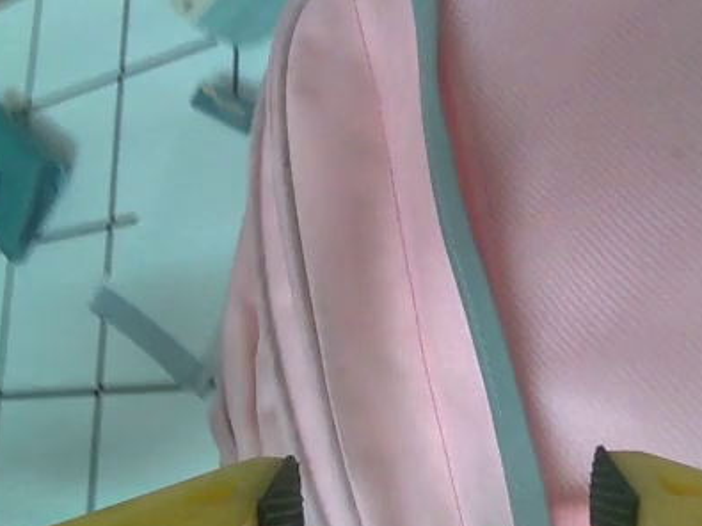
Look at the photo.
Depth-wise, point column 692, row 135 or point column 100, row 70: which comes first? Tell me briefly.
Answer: Point column 692, row 135 is nearer.
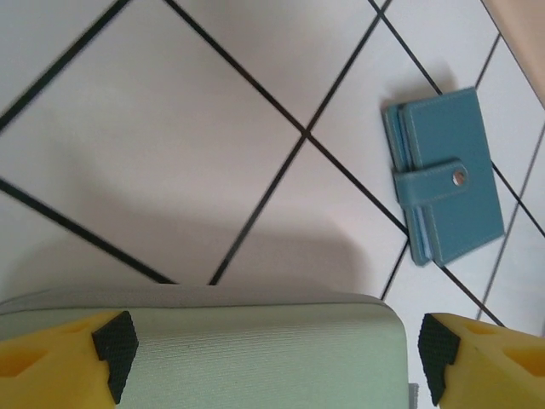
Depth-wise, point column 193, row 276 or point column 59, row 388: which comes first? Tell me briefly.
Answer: Point column 59, row 388 is nearer.
